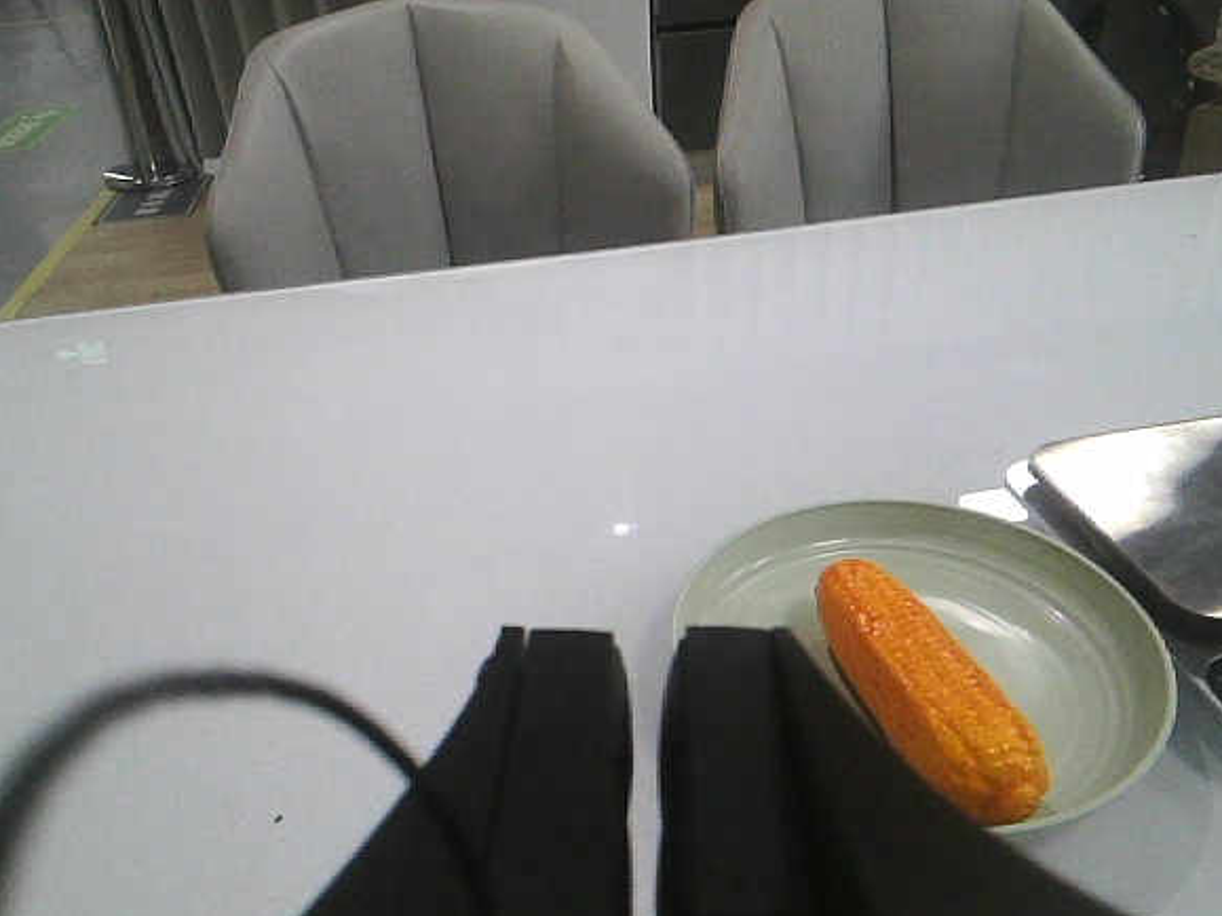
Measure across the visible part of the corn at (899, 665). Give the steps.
Actual span ≈ 13.0 cm
Edge pixels: (819, 578), (1033, 811)
Apparent span = √((1033 − 819)² + (811 − 578)²) = 316 px
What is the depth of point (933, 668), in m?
0.391
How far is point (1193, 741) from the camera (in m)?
0.408
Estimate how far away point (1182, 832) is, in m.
0.375
